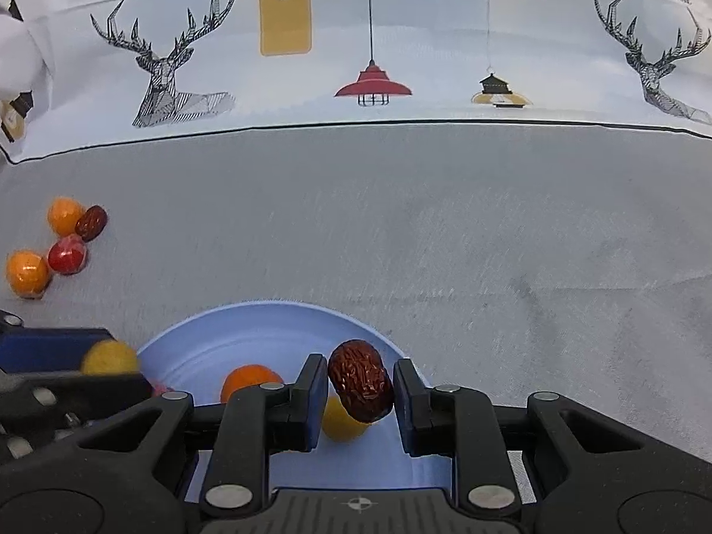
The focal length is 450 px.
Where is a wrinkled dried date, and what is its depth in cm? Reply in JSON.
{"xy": [360, 380], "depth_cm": 13.1}
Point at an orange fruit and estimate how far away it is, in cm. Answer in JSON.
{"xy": [66, 211], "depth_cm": 31.9}
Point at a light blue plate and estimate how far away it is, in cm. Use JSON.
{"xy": [277, 335], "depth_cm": 25.6}
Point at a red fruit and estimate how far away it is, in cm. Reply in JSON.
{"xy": [69, 254], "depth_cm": 29.4}
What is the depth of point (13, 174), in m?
0.402
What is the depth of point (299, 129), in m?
0.415
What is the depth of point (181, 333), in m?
0.246
